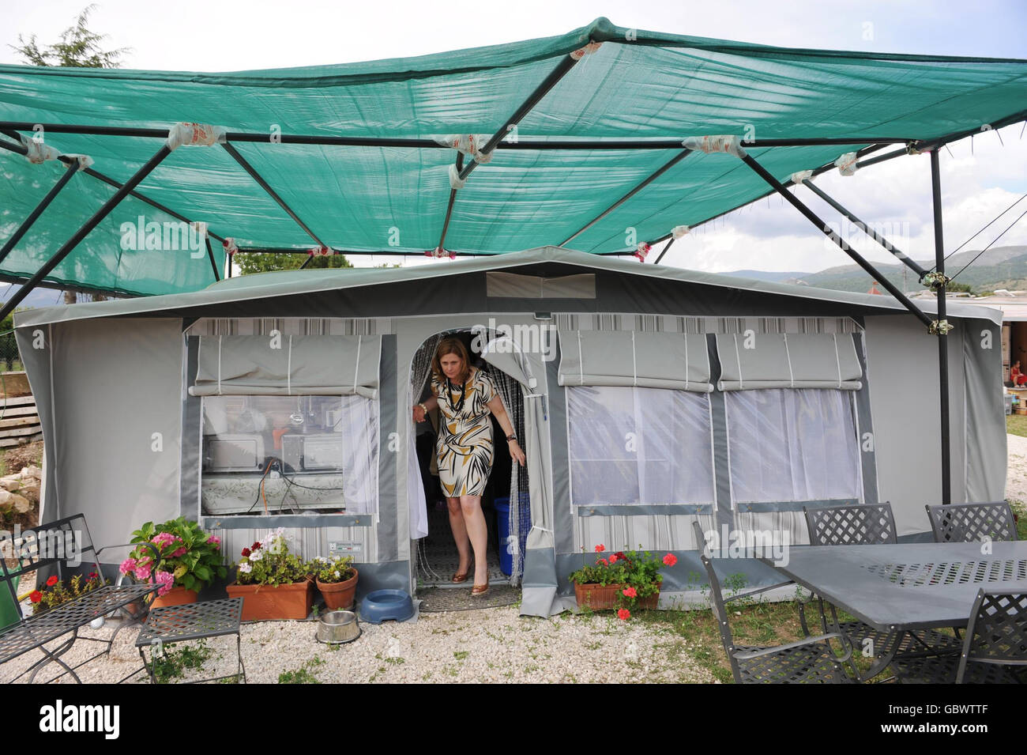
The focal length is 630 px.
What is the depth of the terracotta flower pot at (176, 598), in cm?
384.4
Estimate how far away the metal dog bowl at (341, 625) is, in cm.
358.4
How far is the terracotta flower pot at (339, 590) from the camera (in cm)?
386.9
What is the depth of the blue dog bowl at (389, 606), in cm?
381.8
